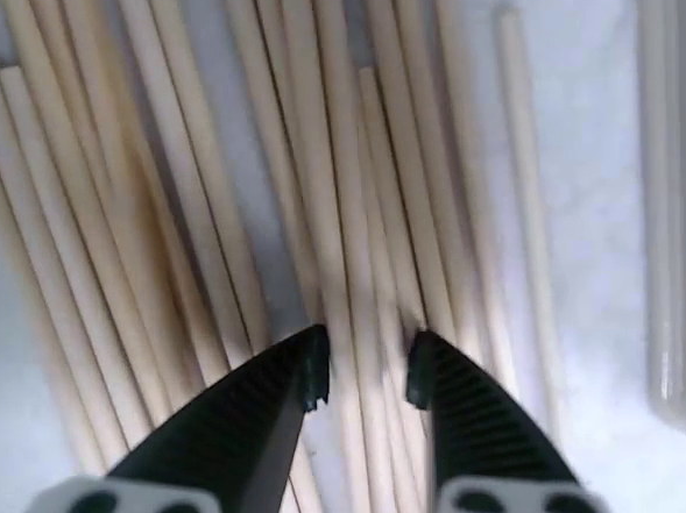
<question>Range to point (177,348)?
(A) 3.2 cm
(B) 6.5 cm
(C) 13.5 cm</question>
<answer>C</answer>
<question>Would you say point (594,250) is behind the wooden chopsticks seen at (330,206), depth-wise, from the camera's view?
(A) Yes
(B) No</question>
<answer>A</answer>
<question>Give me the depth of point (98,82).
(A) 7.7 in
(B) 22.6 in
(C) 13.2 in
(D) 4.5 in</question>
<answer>D</answer>
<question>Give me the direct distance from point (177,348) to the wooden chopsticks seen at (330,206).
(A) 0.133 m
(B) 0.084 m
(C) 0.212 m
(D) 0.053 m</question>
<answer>D</answer>
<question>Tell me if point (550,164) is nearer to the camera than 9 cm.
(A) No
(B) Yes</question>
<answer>A</answer>
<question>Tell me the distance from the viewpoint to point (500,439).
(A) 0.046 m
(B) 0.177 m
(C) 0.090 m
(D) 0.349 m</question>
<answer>C</answer>
